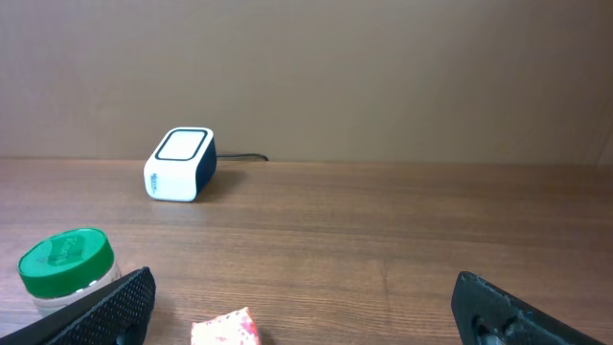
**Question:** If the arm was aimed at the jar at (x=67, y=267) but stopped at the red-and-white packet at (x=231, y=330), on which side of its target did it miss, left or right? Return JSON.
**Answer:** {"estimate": "right"}

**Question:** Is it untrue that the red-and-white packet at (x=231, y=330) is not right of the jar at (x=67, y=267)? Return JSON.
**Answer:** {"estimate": "yes"}

